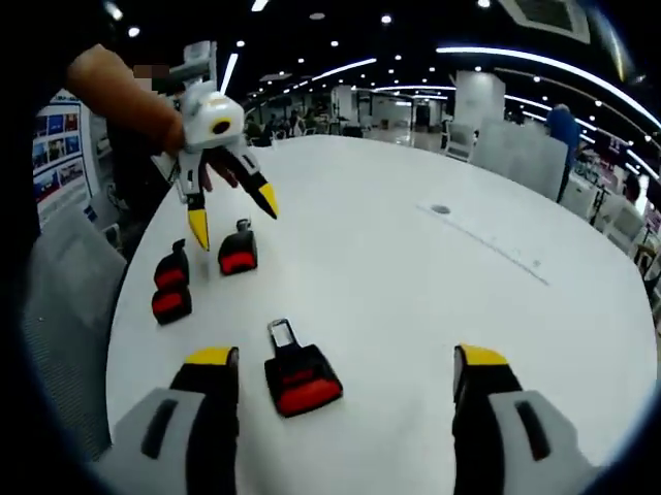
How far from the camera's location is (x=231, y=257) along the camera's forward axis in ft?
0.81

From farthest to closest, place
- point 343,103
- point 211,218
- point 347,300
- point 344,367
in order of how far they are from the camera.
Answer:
point 343,103 → point 211,218 → point 347,300 → point 344,367

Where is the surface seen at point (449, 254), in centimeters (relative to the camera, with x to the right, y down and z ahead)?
(15.6, 0.2, 27.9)

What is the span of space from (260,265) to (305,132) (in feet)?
18.20

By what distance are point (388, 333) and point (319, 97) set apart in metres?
6.66

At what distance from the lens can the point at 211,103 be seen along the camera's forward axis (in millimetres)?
173

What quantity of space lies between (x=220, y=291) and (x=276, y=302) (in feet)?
0.26

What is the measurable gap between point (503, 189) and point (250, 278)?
29.72 inches

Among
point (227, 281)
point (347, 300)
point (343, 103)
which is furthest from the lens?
point (343, 103)

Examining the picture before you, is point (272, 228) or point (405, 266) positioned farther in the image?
point (272, 228)

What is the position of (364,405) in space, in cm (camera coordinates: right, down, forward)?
(1.9, 11.5, 13.3)

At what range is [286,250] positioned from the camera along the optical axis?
300 mm

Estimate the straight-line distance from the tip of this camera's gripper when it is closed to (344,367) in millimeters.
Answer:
49

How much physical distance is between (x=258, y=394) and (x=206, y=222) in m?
0.20

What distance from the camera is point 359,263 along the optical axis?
0.27 m

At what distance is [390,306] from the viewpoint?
8.38 inches

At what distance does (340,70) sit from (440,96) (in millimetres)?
2807

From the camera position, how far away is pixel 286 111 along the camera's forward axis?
5121mm

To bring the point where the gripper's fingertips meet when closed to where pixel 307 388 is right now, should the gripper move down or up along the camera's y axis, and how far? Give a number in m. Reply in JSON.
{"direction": "down", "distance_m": 0.028}

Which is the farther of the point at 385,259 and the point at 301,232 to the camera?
the point at 301,232

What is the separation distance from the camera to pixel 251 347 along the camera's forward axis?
17.7 cm

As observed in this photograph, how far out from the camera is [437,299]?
21.5cm

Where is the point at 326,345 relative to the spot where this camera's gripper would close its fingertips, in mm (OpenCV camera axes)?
(-14, 20, 54)

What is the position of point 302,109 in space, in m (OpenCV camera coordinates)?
(-1.035, -4.058, 5.136)

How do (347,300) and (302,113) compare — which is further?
(302,113)

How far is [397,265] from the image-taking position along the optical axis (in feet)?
0.87

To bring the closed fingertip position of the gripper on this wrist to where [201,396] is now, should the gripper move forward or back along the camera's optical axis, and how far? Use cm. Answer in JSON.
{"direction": "back", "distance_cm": 6.6}
